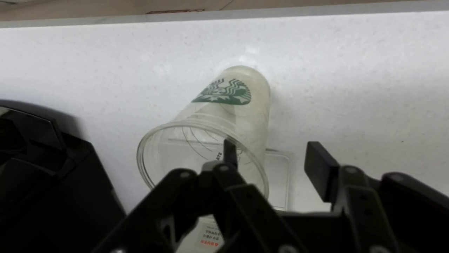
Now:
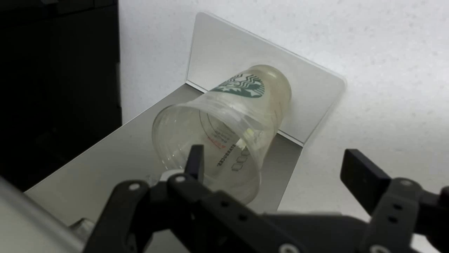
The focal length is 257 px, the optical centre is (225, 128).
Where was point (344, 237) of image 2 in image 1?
on the gripper
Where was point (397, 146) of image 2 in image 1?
hidden
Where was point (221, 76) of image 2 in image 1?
hidden
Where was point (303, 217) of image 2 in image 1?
on the gripper
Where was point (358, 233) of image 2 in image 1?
on the gripper
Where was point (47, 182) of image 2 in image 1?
out of view
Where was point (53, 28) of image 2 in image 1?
[50, 199]
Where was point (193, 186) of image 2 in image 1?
on the gripper
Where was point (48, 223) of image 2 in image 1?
out of view
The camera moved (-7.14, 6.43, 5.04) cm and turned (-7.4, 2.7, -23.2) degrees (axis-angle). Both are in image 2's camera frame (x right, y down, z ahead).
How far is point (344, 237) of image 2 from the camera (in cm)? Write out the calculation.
In image 1: it moves with the camera, so can't triangulate
Estimated depth: about 8.5 cm
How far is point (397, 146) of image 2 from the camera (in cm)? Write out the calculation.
In image 1: hidden, so can't triangulate
Estimated depth: about 28.3 cm
